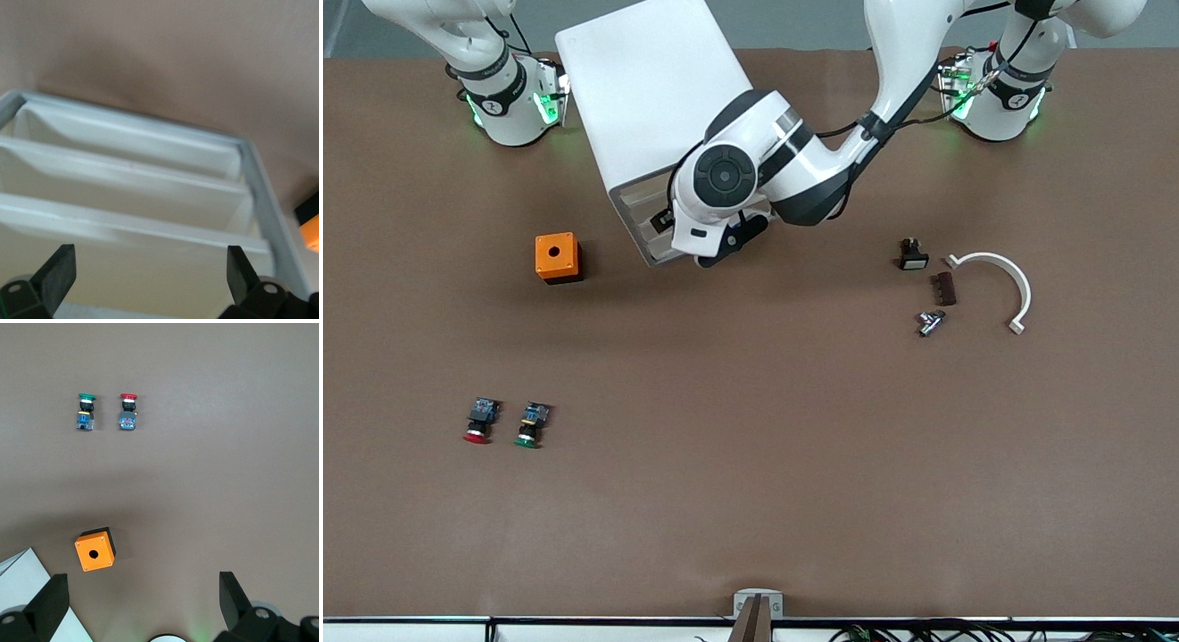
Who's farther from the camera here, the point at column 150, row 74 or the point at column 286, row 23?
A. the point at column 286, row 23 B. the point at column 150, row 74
B
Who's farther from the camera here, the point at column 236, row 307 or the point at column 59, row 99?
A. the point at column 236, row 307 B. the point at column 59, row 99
B
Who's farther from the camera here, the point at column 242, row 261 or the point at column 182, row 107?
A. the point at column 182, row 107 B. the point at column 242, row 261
A
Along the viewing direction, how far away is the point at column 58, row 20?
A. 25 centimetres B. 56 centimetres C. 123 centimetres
A
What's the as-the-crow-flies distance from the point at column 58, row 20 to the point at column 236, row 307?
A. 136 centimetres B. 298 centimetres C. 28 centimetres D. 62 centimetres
C
